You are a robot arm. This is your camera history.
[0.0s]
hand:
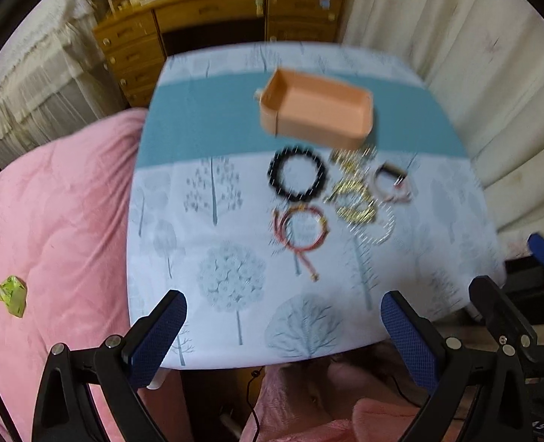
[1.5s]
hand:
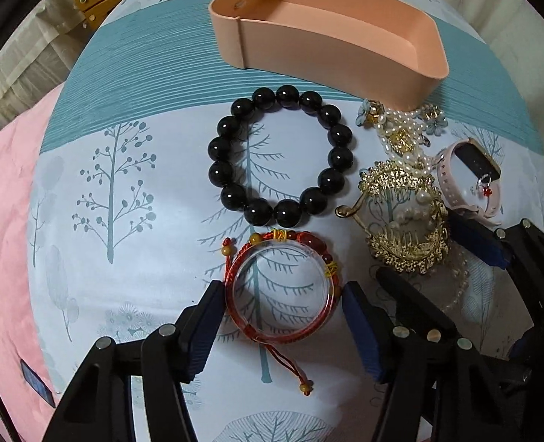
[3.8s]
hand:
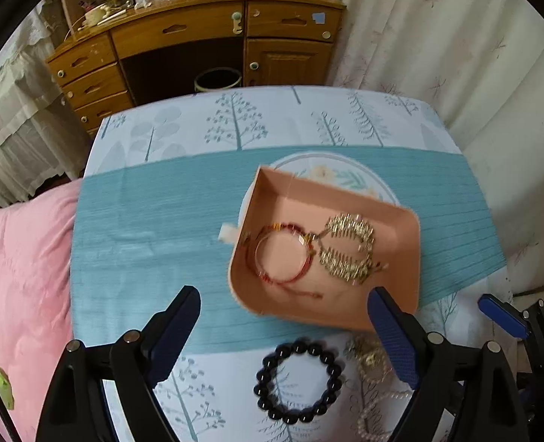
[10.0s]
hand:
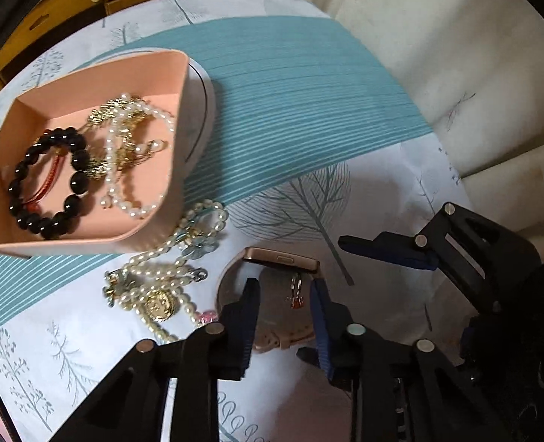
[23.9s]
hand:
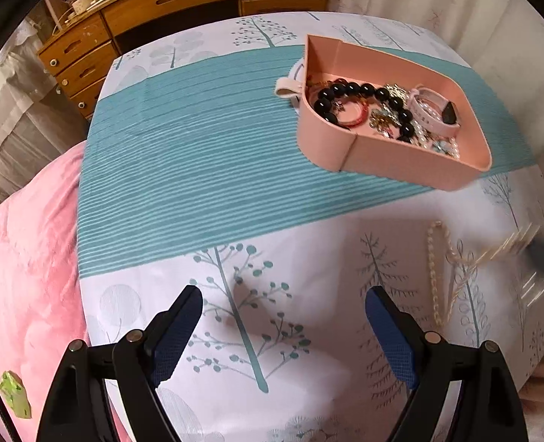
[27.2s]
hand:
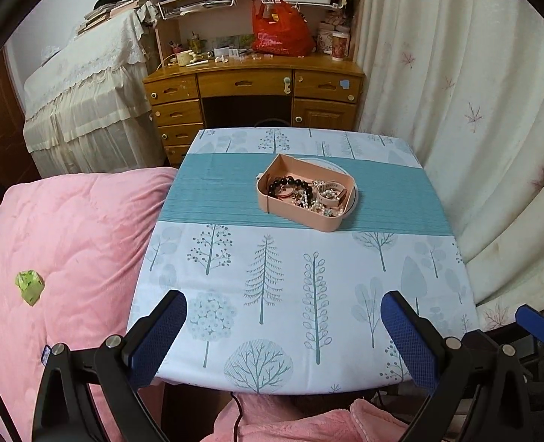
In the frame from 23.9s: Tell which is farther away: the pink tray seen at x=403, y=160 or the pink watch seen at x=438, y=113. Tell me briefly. The pink watch, I'd say.
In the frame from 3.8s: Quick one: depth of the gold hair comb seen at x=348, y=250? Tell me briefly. Roughly 9.5 in.
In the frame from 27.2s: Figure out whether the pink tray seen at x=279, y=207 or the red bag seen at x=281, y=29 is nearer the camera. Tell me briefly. Should be the pink tray.
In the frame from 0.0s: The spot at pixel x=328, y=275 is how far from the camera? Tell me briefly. Estimated at 11.0 in.
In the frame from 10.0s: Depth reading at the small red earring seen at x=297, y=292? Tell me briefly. Somewhere near 5.3 in.
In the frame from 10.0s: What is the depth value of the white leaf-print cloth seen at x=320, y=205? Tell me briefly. About 6.3 in from the camera.
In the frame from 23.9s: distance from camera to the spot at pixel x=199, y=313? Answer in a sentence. The spot at pixel x=199, y=313 sits about 4.3 in away.
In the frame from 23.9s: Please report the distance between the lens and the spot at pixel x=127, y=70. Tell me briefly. 9.3 in or so.
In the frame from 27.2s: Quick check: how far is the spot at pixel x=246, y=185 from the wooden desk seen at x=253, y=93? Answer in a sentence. That's roughly 31.6 in.
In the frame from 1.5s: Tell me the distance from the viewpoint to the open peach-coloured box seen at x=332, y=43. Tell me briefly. Looks like 4.1 in.
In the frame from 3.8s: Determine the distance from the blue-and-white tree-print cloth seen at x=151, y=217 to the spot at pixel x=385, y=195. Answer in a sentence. My estimate is 11.4 in.
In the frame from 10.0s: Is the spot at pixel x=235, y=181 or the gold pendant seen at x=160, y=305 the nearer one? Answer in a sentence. The closer one is the gold pendant seen at x=160, y=305.
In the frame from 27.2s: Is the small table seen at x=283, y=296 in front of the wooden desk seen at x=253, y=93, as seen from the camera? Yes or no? yes
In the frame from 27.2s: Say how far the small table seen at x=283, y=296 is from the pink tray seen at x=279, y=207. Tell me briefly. roughly 6.5 in
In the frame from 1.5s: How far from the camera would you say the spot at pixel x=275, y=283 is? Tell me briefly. Roughly 4.9 in.
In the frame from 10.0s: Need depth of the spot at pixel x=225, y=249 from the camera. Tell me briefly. Estimated at 5.5 in.
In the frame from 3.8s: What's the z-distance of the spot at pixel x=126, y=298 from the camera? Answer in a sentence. The camera is 8.1 in from the spot at pixel x=126, y=298.
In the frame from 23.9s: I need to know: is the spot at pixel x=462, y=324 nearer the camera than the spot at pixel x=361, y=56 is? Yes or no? yes
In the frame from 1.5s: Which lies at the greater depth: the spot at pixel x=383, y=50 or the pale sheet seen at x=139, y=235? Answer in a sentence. The more distant is the spot at pixel x=383, y=50.
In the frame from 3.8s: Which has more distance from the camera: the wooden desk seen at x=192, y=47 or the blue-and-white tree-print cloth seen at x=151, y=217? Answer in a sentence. It would be the wooden desk.
